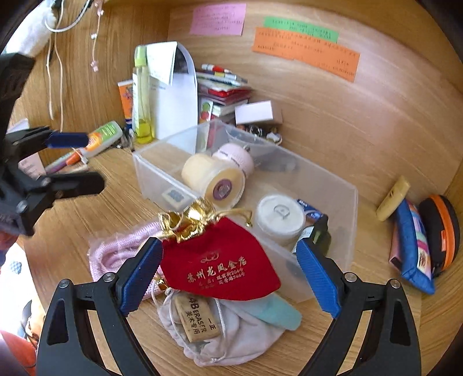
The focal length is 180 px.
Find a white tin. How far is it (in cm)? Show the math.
Location: (278, 217)
Opposite edges: (259, 200), (300, 232)
Apparent size = √((300 − 259)² + (232 − 200)²) = 52 px
Actual size ≈ 6.4 cm
Depth = focal length × actual size / apparent size = 180 × 6.4 / 52 = 22.2 cm
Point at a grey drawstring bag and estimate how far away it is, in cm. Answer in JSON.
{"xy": [240, 338], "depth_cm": 11.2}
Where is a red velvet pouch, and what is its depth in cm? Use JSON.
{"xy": [226, 272], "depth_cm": 11.5}
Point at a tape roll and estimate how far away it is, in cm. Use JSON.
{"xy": [214, 181], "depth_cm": 19.8}
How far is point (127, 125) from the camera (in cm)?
38.6
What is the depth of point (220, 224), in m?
0.133
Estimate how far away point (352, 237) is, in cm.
14.2
